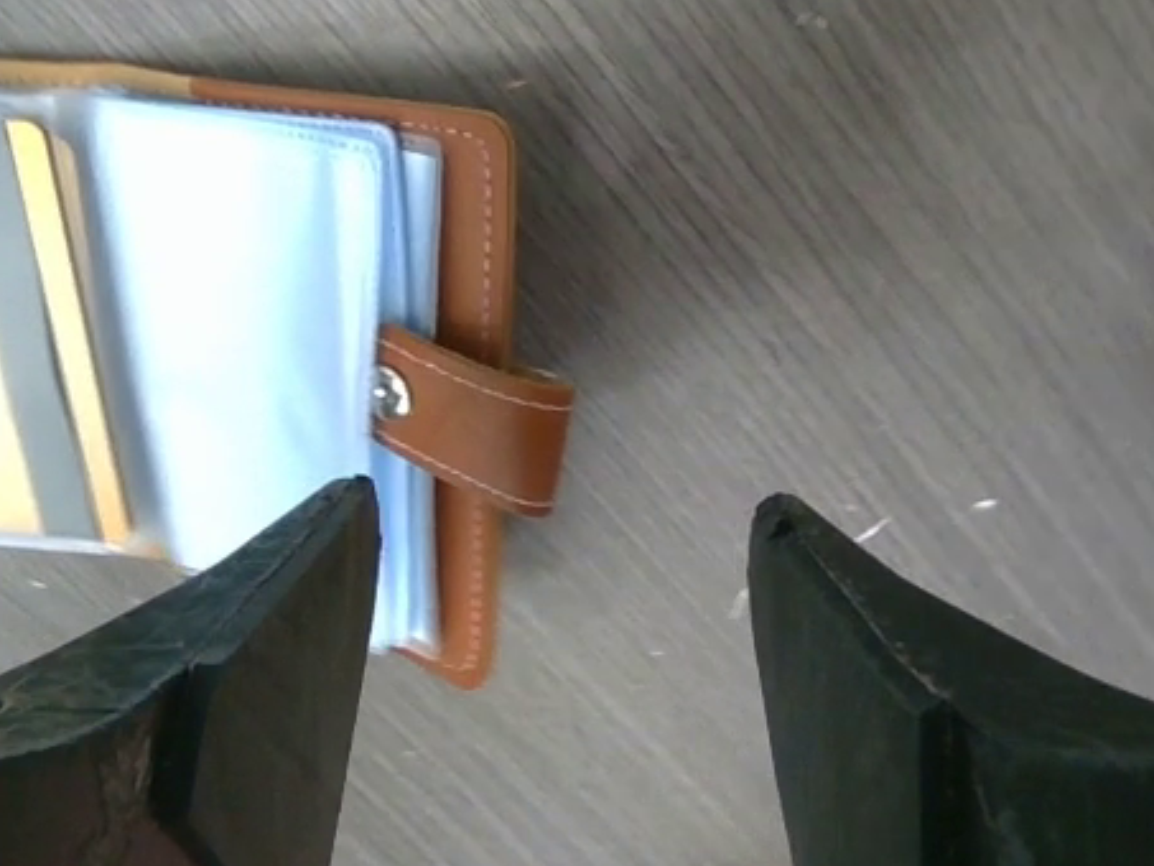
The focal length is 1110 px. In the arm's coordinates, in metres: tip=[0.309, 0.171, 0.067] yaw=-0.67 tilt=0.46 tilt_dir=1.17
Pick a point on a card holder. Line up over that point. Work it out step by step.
Card holder: pixel (470, 416)
Going straight down, the gripper lands at: (603, 351)
Offset right in the image ≈ -0.017 m
Offset up in the image ≈ 0.002 m
Image right, in the arm's axes = (cos(yaw), sin(yaw)) = (cos(-0.67), sin(-0.67)) = (0.784, -0.621)
Image up, in the arm's axes = (-sin(yaw), cos(yaw)) = (0.621, 0.784)
Move = offset right * image right + offset up * image up = -0.017 * (0.784, -0.621) + 0.002 * (0.621, 0.784) = (-0.012, 0.012) m
Goal = tip + move = (0.309, 0.171) + (-0.012, 0.012) = (0.297, 0.183) m
Distance to move = sqrt((-0.012)^2 + 0.012^2) = 0.017 m
Lined up before the move (within 0.02 m)? 0.017 < 0.02, so yes
